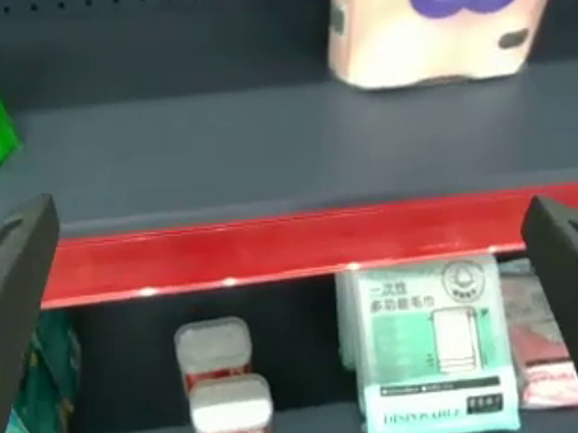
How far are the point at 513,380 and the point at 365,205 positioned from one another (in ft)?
1.451

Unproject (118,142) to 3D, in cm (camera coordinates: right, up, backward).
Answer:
(-11.6, 5.0, -40.7)

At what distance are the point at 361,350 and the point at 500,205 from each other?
0.359 metres

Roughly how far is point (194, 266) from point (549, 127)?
255 millimetres

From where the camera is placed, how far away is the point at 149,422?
2.316ft

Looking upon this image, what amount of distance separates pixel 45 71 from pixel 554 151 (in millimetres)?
385

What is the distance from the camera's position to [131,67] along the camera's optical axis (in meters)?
0.489

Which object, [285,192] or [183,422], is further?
[183,422]

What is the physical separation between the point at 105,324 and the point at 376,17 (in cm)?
54.4

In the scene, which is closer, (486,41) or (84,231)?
(84,231)

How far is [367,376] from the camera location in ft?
2.233

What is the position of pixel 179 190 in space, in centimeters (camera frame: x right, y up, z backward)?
(-6.7, 1.5, -36.5)

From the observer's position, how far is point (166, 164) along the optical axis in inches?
15.26

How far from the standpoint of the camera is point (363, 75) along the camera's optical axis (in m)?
0.449

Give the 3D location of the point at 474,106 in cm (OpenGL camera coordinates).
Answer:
(13.0, 7.7, -44.0)

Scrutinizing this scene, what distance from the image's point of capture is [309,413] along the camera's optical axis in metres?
0.716

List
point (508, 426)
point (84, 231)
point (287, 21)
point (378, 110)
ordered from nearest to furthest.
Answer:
point (84, 231)
point (378, 110)
point (287, 21)
point (508, 426)

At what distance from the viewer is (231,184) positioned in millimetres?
369

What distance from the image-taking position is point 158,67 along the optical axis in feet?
1.603

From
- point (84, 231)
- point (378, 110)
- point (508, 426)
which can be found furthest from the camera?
point (508, 426)

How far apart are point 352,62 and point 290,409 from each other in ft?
1.439

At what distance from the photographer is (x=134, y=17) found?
1.844 ft
